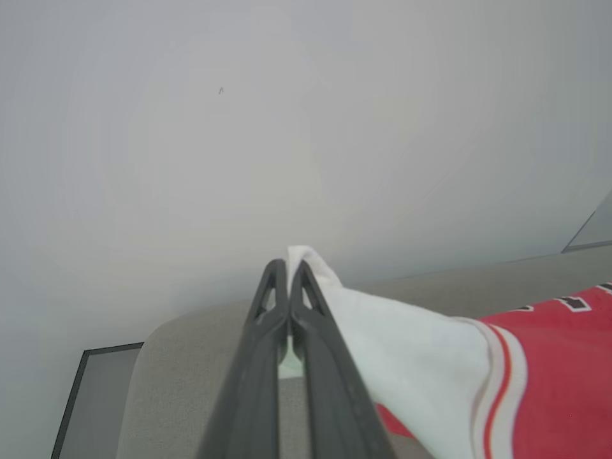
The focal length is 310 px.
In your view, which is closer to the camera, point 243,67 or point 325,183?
point 243,67

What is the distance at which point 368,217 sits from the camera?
24.15 inches

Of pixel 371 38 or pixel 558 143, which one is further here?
pixel 558 143

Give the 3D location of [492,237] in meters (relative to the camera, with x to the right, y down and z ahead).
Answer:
(0.412, 0.018, 0.709)

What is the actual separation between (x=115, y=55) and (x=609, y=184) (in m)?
0.92

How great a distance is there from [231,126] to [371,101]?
0.21 m

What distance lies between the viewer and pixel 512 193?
62.5 centimetres

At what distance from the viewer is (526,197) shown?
63.7cm

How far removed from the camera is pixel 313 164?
1.690ft

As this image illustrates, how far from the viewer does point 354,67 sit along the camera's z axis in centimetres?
41.9

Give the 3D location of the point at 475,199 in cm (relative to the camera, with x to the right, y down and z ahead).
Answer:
(33.0, -5.8, 62.2)

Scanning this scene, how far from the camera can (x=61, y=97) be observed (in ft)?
1.25

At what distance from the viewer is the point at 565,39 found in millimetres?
434

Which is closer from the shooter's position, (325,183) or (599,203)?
(325,183)

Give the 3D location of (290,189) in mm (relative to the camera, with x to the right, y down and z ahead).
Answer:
(-28, -70, 541)

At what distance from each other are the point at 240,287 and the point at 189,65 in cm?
46.6

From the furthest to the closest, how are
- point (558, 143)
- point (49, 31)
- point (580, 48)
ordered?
point (558, 143) > point (580, 48) > point (49, 31)

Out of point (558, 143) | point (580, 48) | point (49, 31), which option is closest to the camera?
point (49, 31)

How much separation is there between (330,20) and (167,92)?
22.9 centimetres

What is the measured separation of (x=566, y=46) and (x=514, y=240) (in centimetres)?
41.7

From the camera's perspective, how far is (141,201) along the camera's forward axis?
51.9 centimetres

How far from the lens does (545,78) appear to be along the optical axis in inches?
18.54

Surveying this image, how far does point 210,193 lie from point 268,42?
10.03 inches
